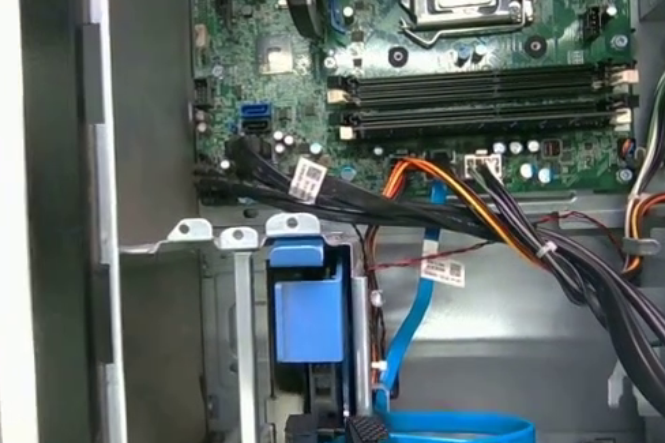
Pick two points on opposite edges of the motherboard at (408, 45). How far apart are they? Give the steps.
Physical size ≈ 24.7 cm
Endpoints: (192, 45), (631, 45)
Apparent size = 631 - 192 = 439 px
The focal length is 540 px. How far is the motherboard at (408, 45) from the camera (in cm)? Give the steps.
Depth = focal length × physical size / apparent size = 540 × 24.7 / 439 = 30.4 cm
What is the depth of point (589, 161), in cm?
29.4
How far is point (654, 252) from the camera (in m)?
0.261
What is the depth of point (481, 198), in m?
0.252
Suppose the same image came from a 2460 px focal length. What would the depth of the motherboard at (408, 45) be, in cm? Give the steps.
Depth = focal length × physical size / apparent size = 2460 × 24.7 / 439 = 138.4 cm
